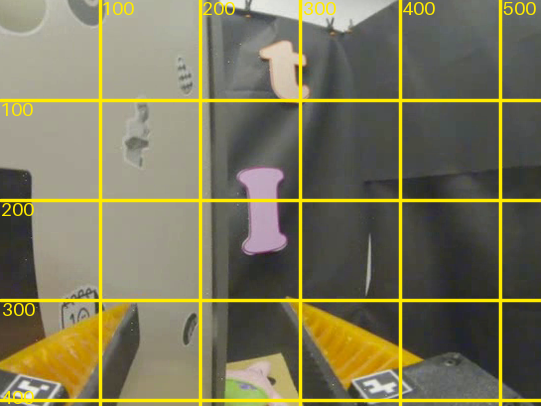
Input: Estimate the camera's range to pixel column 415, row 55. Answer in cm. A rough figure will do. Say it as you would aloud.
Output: Ninety-three centimetres
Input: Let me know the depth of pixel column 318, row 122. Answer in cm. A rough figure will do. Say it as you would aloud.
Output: One hundred fourteen centimetres
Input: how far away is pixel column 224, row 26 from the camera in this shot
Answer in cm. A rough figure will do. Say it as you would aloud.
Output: Ninety-nine centimetres
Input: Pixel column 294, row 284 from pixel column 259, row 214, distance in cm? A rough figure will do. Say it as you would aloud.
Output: Thirty-two centimetres
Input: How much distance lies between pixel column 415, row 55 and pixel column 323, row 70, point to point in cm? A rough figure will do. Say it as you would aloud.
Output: Thirty-eight centimetres
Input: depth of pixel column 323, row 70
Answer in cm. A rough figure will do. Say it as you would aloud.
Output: One hundred sixteen centimetres
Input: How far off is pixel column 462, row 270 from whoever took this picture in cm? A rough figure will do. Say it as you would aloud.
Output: Eighty-six centimetres
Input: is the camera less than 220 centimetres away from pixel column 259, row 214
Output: Yes
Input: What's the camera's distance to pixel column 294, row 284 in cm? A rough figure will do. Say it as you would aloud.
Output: One hundred eleven centimetres
